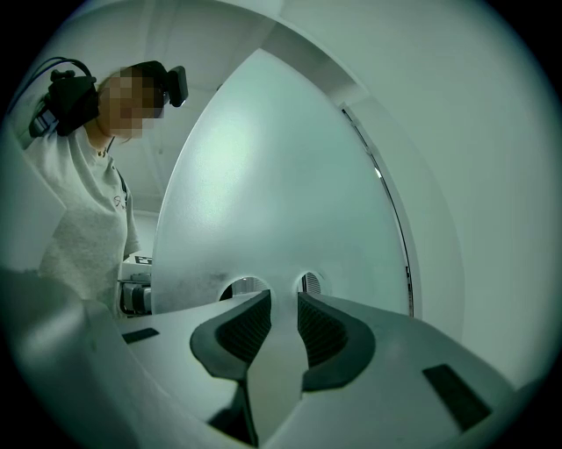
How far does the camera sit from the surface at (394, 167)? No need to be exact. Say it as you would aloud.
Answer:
five hundred fifty-six millimetres
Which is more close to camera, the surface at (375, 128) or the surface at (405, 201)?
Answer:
the surface at (405, 201)
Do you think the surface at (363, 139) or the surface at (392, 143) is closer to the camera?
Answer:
the surface at (392, 143)
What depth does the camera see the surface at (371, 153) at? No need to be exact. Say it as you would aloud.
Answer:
six hundred eighty-seven millimetres
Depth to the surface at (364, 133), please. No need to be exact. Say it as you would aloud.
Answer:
seven hundred eight millimetres
